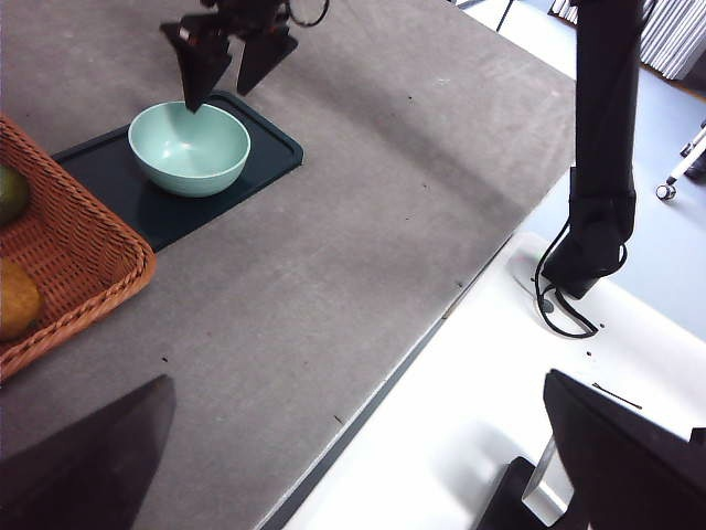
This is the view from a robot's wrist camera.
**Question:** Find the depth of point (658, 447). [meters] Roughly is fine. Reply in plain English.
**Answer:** Point (658, 447) lies at roughly 0.08 meters from the camera.

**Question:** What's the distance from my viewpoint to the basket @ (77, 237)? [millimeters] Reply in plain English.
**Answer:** The basket @ (77, 237) has a depth from the camera of 456 millimeters.

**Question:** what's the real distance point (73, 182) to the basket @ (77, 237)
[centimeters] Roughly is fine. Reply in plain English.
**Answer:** The 3D distance between point (73, 182) and the basket @ (77, 237) comes to 5 centimeters.

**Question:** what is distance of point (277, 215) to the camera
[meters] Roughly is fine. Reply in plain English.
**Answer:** Point (277, 215) sits 0.58 meters from the camera.

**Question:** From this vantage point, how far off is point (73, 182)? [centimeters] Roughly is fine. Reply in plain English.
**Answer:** Point (73, 182) has a depth from the camera of 45 centimeters.

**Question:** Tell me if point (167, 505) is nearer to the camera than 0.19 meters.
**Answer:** No.

